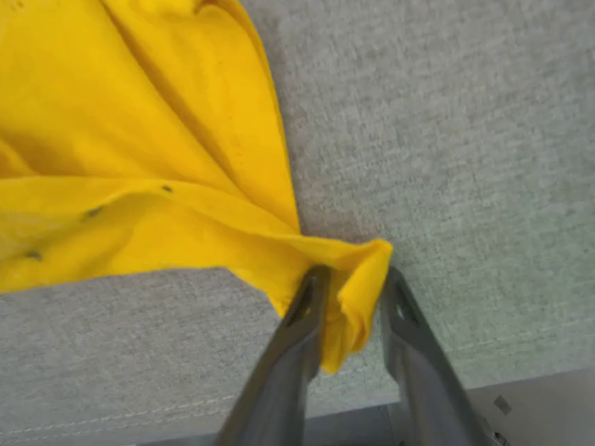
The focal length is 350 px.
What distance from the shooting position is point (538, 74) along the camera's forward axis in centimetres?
9.2

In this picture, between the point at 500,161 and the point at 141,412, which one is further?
the point at 141,412

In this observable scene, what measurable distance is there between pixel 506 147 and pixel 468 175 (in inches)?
0.52

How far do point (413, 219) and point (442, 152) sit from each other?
2.2 centimetres

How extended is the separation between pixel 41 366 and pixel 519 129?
20.1 cm

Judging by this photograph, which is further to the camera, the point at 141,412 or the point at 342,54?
the point at 141,412

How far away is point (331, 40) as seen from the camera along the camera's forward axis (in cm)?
10.9

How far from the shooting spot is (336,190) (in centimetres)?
11.1

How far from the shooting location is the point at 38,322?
151 millimetres

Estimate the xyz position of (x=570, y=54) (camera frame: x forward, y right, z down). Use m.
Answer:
(0.090, 0.077, -0.048)

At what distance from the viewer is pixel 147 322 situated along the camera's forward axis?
138mm

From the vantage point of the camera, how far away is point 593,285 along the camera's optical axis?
94mm

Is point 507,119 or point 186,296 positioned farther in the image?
point 186,296

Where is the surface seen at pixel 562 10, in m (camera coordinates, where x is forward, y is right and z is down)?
(0.090, 0.073, -0.060)

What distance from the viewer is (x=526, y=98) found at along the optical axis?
0.308 feet

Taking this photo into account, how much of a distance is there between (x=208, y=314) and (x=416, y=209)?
84mm

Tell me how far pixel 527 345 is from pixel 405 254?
5.2 centimetres

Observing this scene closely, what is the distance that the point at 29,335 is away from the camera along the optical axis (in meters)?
0.153

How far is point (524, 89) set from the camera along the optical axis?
9.4cm

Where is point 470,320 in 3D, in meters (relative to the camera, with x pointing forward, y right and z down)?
(0.104, 0.057, 0.032)
